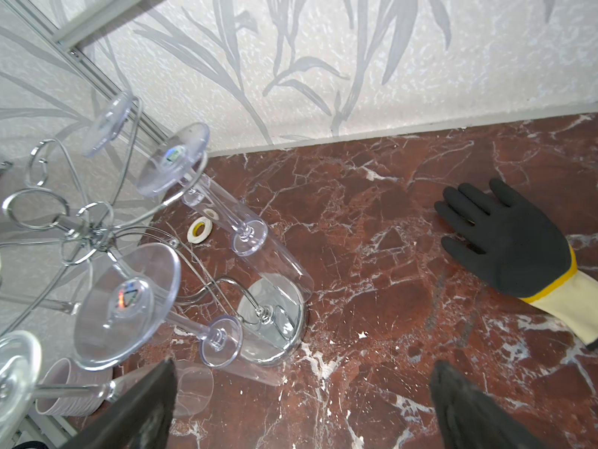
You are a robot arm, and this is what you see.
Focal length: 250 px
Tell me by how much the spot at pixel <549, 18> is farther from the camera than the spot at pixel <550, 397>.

8.6 cm.

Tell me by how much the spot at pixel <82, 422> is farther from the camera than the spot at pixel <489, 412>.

47.0 cm.

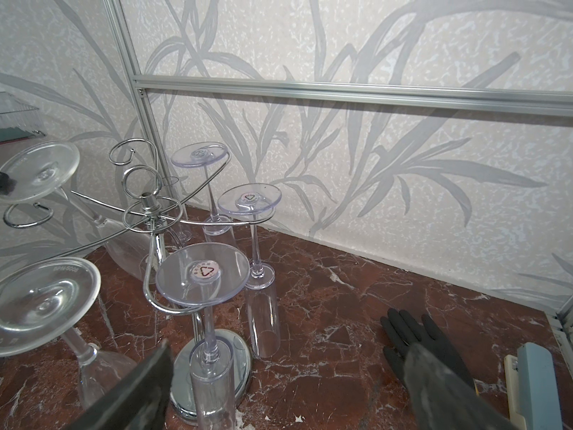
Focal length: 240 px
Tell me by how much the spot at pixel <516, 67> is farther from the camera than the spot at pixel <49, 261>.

21.7 cm.

